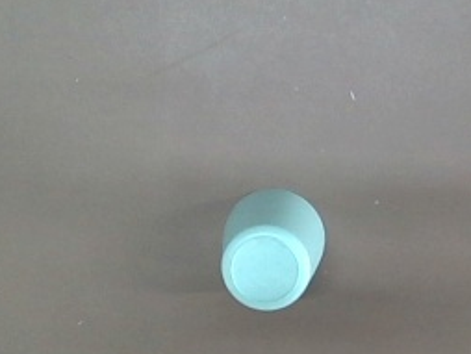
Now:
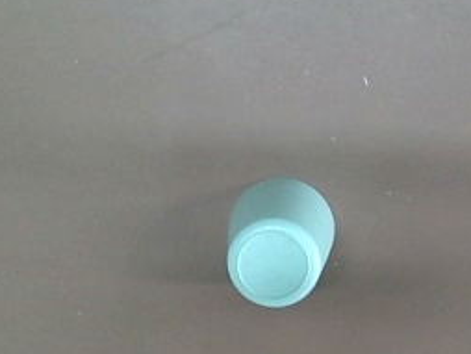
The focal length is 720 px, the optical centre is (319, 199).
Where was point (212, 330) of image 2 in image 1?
[208, 338]
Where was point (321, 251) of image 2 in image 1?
[311, 256]
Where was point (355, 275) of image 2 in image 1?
[345, 282]
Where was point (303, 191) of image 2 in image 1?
[294, 200]
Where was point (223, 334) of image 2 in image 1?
[218, 342]
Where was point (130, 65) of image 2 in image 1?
[128, 83]
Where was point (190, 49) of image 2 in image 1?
[185, 67]
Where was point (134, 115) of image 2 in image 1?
[132, 131]
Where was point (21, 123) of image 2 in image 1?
[24, 139]
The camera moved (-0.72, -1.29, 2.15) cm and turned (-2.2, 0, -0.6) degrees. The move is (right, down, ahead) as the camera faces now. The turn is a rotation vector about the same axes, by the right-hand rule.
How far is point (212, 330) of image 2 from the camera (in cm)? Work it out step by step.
In image 1: (208, 338)
Lens distortion: small
Corrected for the turn = (208, 338) rotated by (2.2, 0, 0.6) degrees = (207, 308)
Disparity in y = 308 - 330 = -22 px
Pixels from centre = 308 - 199 = 109 px
Depth = (focal length * move down - pixels from centre * move ahead) / disparity = (720 * (-1.29) - 109 * 2.15) / (-22) = (-928.8 - 234.35) / (-22) = -1163.15 / (-22) = 52.9 cm
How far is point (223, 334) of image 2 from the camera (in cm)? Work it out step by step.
In image 1: (218, 342)
Lens distortion: small
Corrected for the turn = (218, 342) rotated by (2.2, 0, 0.6) degrees = (217, 312)
Disparity in y = 312 - 334 = -22 px
Pixels from centre = 312 - 199 = 113 px
Depth = (focal length * move down - pixels from centre * move ahead) / disparity = (720 * (-1.29) - 113 * 2.15) / (-22) = (-928.8 - 242.95) / (-22) = -1171.75 / (-22) = 53.3 cm
